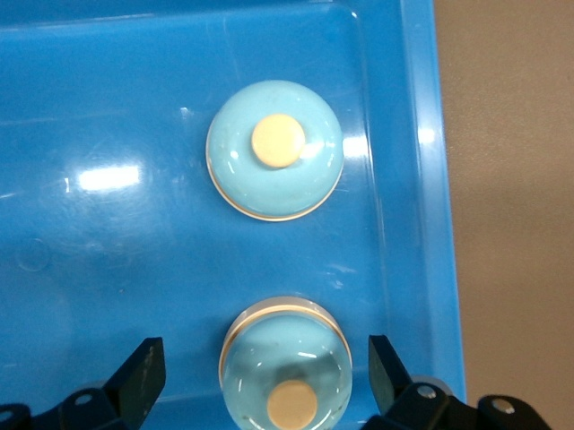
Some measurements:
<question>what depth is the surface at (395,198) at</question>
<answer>~16.4 cm</answer>
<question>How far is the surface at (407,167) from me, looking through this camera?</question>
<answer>~15.3 cm</answer>
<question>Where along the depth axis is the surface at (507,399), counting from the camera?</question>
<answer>~9.6 cm</answer>
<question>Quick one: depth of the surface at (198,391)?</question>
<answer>~17.8 cm</answer>
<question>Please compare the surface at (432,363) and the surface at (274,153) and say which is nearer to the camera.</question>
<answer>the surface at (274,153)</answer>
